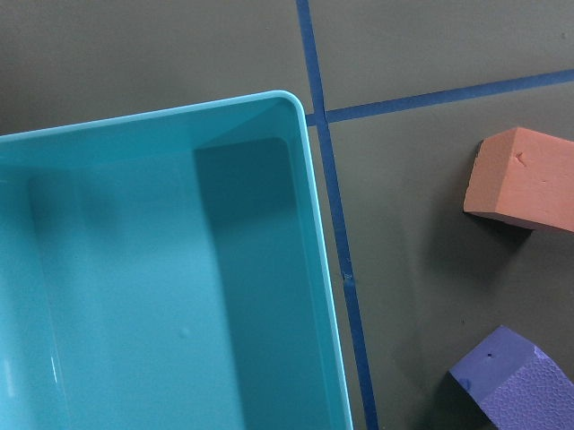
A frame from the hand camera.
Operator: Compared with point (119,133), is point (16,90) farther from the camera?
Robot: yes
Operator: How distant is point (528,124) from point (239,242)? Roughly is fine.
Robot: 254 mm
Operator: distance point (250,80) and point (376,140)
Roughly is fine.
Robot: 113 mm
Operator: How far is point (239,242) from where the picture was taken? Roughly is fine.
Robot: 341 mm
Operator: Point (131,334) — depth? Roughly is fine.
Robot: 344 mm
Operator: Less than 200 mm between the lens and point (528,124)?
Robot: no
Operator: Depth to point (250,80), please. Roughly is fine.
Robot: 338 mm
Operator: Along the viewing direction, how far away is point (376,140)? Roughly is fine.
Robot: 340 mm
